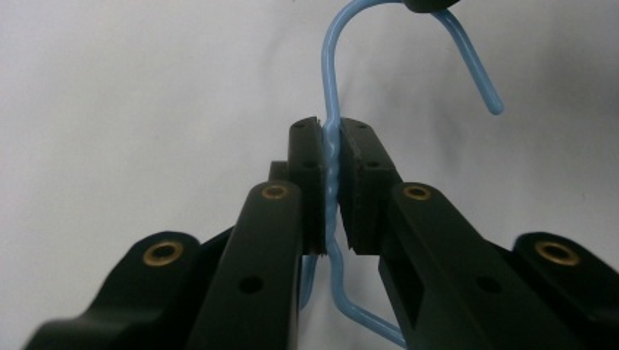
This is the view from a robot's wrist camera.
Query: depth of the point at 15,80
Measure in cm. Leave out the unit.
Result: 13.1
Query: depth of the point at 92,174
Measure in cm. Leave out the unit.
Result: 12.1
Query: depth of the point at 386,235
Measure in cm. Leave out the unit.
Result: 7.4
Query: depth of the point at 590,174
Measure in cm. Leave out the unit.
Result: 14.3
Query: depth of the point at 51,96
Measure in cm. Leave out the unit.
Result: 13.0
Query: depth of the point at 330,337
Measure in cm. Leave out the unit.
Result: 11.1
